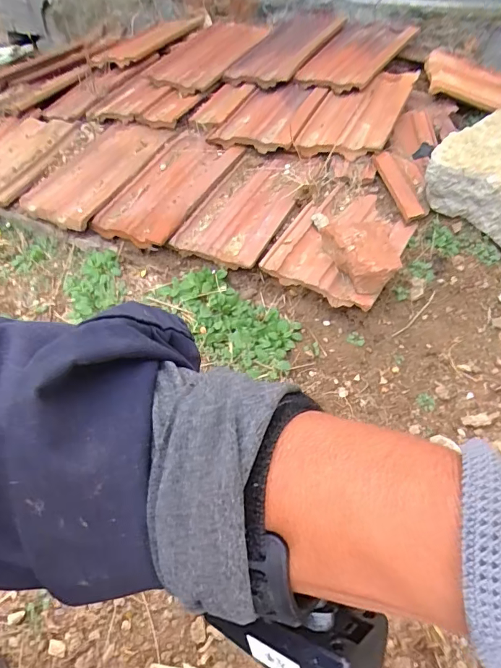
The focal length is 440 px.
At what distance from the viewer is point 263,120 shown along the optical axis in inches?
39.48

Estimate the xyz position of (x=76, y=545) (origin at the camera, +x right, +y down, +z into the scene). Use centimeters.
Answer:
(-6.1, 7.4, 15.2)

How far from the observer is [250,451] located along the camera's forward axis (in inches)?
5.06

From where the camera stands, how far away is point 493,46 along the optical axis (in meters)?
1.137

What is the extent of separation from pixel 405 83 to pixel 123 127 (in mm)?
709

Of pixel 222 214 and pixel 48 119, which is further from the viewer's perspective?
pixel 48 119

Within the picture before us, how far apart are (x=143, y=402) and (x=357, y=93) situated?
1097mm

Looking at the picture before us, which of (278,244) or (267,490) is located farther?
(278,244)

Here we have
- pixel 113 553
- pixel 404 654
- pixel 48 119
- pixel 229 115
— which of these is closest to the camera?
pixel 113 553

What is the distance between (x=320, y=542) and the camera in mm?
119

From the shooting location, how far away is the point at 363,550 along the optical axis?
0.111 metres

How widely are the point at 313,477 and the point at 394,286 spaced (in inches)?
27.71

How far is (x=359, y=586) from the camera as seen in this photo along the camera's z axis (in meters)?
0.119

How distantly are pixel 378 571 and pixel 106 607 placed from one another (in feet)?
1.918

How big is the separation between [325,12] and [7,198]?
1150 millimetres

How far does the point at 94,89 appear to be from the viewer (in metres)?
1.262

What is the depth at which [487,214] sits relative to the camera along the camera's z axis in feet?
2.650

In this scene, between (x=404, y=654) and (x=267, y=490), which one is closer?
(x=267, y=490)

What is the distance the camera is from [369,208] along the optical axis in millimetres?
872

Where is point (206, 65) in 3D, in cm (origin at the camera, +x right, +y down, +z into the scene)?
(-12.0, -73.1, 118.6)

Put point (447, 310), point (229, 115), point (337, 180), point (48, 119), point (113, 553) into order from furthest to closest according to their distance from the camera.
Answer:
point (48, 119), point (229, 115), point (337, 180), point (447, 310), point (113, 553)

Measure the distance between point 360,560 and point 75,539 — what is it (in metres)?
0.098

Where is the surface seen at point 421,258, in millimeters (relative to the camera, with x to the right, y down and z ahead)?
(318, -141, 810)
